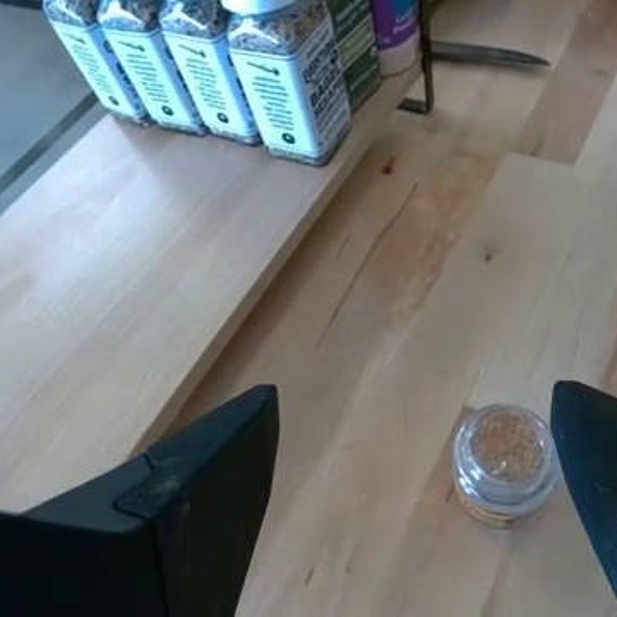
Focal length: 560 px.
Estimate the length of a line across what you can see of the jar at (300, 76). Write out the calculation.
True size ≈ 5.3 cm
Edges: (246, 87), (342, 68)
Size in pixels = √((342 - 246)² + (87 - 68)²) = 98 px
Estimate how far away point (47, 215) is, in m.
0.349
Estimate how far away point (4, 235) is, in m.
0.346
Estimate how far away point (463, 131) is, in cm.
38.9
